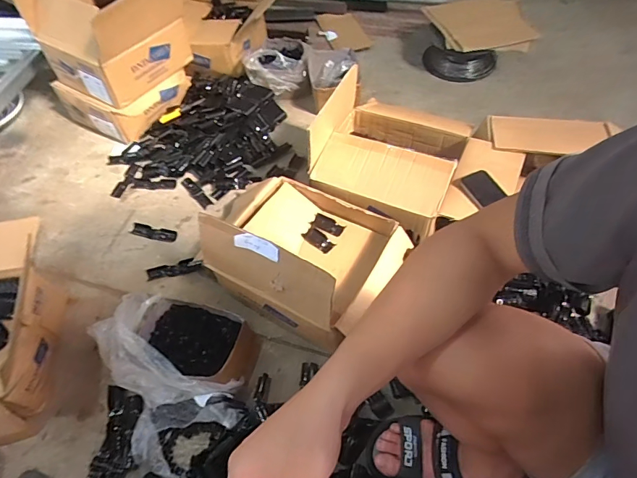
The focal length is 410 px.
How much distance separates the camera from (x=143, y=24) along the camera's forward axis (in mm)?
1075

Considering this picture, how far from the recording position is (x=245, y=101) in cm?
123.5

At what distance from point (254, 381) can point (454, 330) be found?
0.564m

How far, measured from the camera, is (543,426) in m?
0.423

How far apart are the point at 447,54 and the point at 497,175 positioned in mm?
557

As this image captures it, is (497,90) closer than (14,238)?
No

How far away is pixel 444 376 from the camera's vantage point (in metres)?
0.392

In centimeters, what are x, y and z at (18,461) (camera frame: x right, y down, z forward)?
(-56.4, 41.9, 77.1)

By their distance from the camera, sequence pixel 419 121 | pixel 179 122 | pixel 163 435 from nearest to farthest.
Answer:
pixel 163 435 < pixel 419 121 < pixel 179 122

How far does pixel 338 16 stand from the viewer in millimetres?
1588

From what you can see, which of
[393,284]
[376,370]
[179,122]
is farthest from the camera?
[179,122]

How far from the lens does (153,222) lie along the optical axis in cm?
107.5

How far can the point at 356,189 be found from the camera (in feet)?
3.025

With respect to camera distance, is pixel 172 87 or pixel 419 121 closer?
pixel 419 121

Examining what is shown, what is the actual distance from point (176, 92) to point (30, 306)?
0.761 m

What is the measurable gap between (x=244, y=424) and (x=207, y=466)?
0.089m

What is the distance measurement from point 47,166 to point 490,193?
1.235m

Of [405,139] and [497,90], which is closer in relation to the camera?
[405,139]

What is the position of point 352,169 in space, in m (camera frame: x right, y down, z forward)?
(0.077, -0.160, 0.937)

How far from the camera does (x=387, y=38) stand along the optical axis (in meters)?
1.515

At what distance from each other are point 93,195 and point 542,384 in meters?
1.152

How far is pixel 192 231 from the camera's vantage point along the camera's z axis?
1.039 meters

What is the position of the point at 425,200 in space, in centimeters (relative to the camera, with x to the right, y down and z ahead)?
(23.2, -8.4, 88.6)
